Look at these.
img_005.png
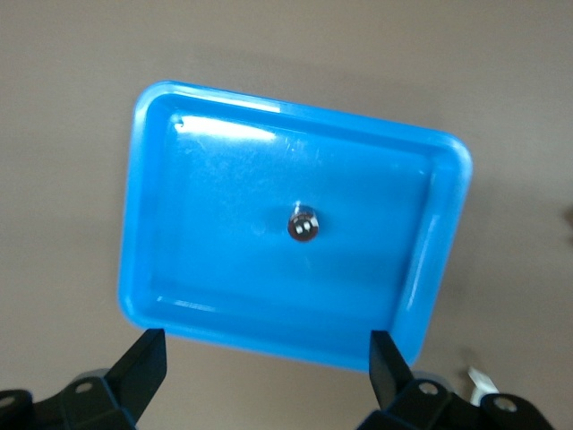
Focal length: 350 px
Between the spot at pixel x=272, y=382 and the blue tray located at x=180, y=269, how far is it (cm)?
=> 17.9 cm
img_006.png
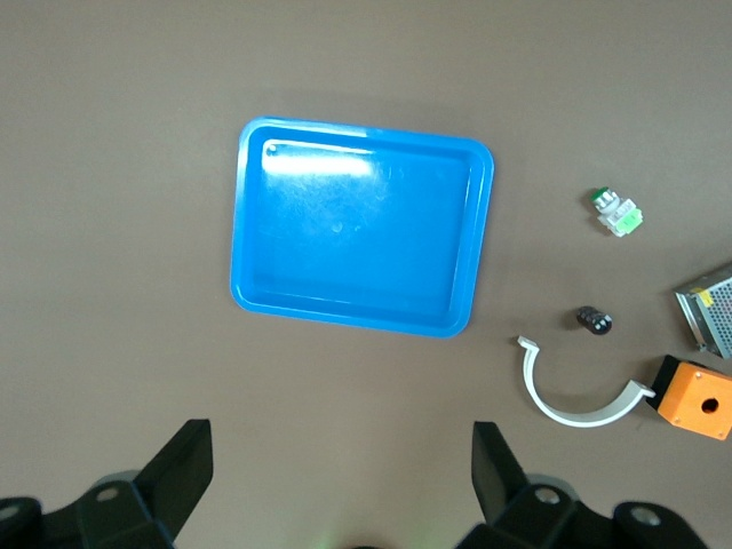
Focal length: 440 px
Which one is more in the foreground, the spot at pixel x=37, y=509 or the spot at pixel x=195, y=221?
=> the spot at pixel x=37, y=509
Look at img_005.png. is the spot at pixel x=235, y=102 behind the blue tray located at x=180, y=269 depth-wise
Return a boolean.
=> false
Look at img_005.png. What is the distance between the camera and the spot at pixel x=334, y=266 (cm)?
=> 39.2 cm
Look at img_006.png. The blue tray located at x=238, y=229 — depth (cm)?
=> 60.6 cm
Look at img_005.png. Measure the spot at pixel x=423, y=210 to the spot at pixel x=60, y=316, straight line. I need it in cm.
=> 44.3 cm
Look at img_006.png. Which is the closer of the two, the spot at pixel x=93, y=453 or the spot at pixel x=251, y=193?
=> the spot at pixel x=251, y=193
